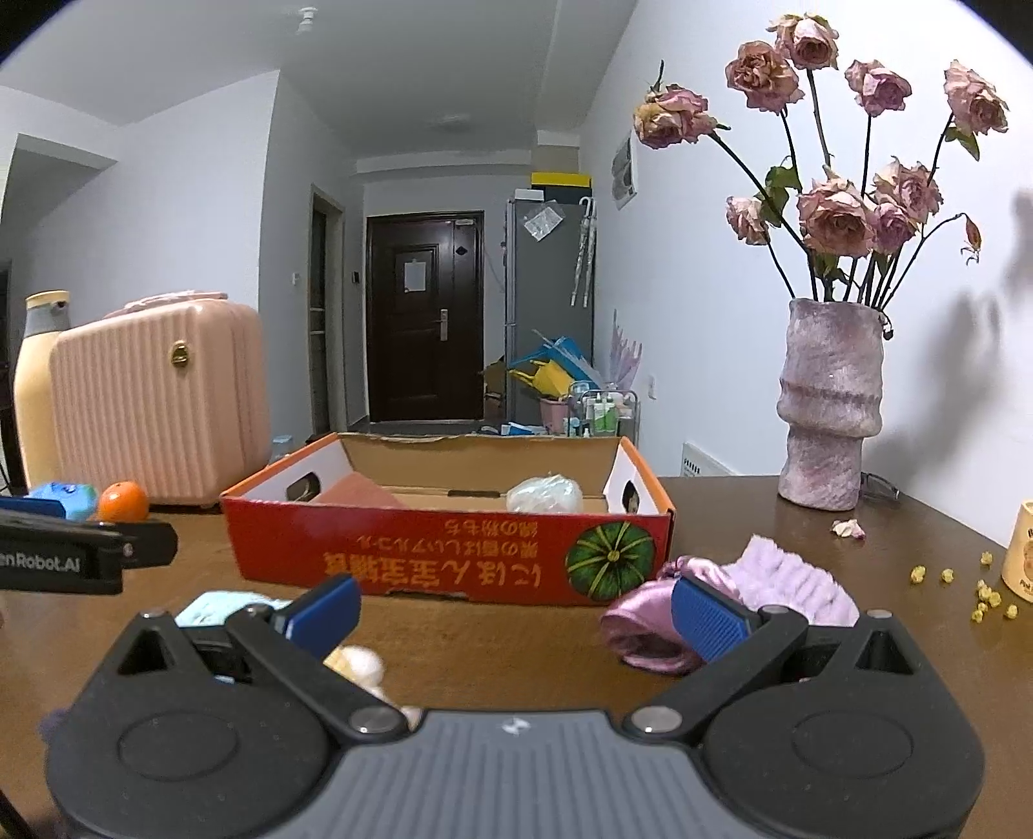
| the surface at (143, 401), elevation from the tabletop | 138 millimetres |
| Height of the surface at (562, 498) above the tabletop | 55 millimetres |
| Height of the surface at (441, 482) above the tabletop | 20 millimetres |
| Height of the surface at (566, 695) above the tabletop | 0 millimetres |
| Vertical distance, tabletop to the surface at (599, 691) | 0 millimetres |
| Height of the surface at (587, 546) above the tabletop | 49 millimetres |
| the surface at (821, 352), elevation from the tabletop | 183 millimetres |
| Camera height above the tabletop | 178 millimetres |
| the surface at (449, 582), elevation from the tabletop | 17 millimetres |
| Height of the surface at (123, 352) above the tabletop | 197 millimetres |
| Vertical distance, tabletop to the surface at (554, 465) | 41 millimetres |
